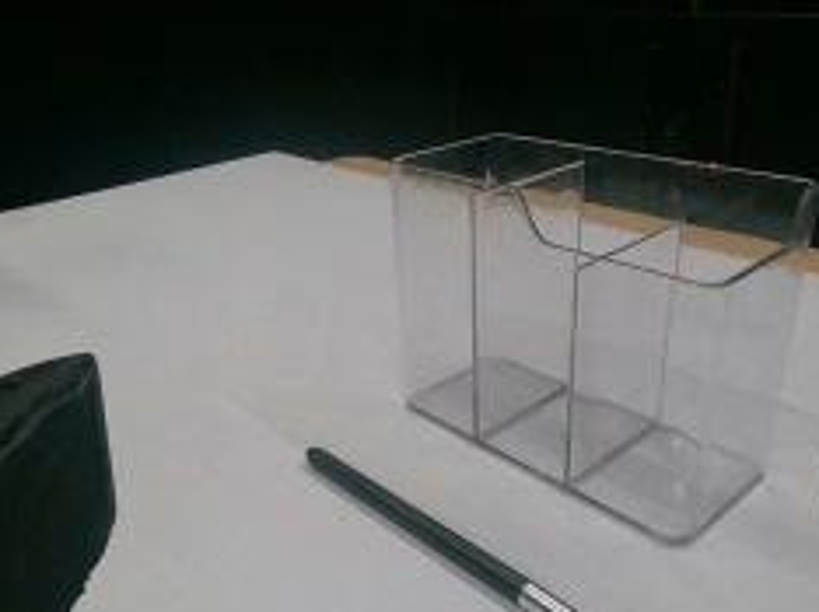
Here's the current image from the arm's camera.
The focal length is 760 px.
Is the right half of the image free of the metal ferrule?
no
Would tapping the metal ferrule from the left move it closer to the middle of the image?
no
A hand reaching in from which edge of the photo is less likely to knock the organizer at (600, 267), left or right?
left
